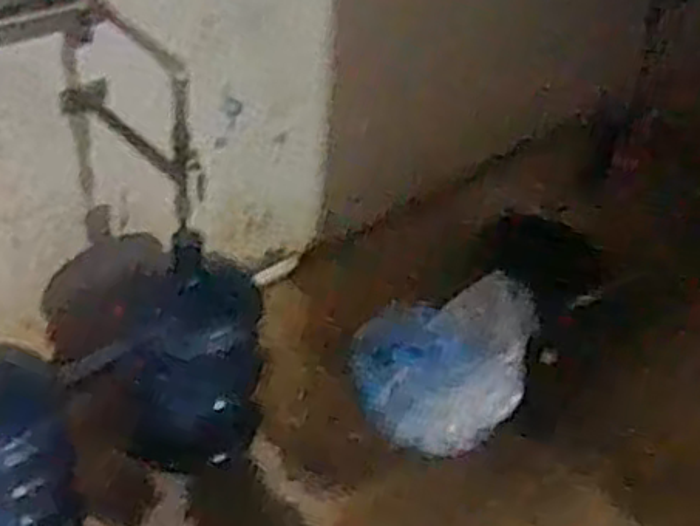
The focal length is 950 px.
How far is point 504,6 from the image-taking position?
7.390 feet

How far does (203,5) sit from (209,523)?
0.948 m

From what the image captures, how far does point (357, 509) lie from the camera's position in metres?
1.799

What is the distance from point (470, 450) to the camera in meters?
1.893

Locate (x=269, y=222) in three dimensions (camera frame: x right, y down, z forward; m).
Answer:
(-0.178, -0.091, 2.131)

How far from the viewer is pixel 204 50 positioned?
179.4 centimetres

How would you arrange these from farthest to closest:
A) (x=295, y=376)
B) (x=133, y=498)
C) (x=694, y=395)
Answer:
(x=295, y=376)
(x=694, y=395)
(x=133, y=498)

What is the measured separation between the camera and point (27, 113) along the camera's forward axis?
1615 millimetres

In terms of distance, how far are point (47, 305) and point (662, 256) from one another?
4.294 ft

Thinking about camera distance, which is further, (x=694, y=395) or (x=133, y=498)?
(x=694, y=395)

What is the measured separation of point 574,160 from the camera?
88.16 inches

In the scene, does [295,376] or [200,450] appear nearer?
[200,450]

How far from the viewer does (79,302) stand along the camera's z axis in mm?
1873

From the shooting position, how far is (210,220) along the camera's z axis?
2.014 m

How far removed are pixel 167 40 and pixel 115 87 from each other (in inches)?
4.95

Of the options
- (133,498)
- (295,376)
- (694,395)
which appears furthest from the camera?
(295,376)

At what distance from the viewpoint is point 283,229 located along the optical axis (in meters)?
2.201

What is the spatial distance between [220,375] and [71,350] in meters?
0.322

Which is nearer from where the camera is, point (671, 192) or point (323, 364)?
point (671, 192)

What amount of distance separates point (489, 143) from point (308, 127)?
0.507 m

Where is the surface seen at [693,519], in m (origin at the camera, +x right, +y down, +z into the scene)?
(0.688, 0.514, 1.888)

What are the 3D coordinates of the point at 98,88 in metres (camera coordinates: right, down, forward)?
(-0.440, -0.304, 1.693)

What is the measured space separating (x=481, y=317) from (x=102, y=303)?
0.748 metres
